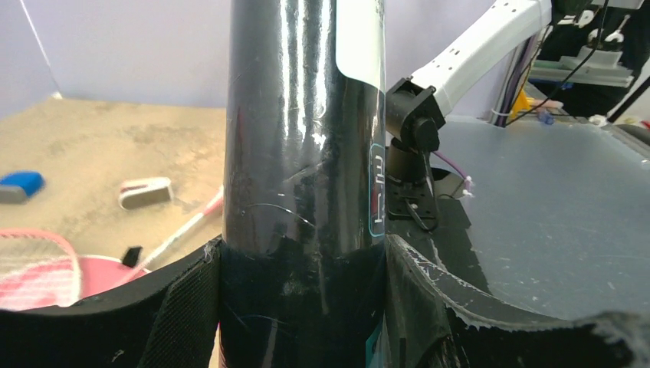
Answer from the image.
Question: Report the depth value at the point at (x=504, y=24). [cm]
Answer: It's roughly 42.1 cm from the lens.

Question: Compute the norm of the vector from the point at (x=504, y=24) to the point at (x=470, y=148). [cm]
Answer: Straight line: 25.5 cm.

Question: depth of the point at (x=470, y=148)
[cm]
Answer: Roughly 63.3 cm.

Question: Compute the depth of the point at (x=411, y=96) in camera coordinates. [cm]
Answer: It's 43.9 cm away.

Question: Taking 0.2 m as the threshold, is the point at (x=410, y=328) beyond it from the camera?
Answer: no

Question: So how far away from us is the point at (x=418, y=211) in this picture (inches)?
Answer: 17.9 in or so.

